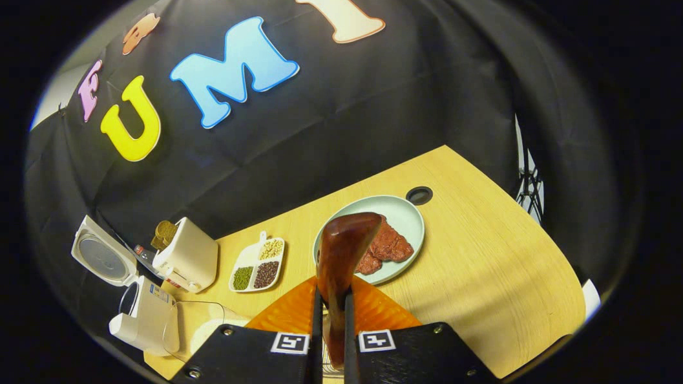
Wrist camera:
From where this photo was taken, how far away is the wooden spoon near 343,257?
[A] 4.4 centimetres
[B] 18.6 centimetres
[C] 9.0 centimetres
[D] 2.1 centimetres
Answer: [C]
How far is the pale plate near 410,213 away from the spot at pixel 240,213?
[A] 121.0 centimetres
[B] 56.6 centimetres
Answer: [B]
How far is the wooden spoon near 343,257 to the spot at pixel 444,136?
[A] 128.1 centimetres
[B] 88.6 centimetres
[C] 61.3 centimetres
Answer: [C]
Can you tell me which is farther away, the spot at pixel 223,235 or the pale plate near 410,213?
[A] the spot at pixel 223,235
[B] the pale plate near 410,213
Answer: [A]
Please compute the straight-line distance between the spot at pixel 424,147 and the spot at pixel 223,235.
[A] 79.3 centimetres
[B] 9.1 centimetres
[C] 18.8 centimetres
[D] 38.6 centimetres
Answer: [A]
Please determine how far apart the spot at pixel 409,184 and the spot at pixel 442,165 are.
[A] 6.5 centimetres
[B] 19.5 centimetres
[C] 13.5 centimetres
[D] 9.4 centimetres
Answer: [D]
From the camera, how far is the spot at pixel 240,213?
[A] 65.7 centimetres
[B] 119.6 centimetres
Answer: [A]
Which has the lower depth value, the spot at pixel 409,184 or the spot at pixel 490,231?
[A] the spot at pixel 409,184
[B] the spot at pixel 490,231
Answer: [B]
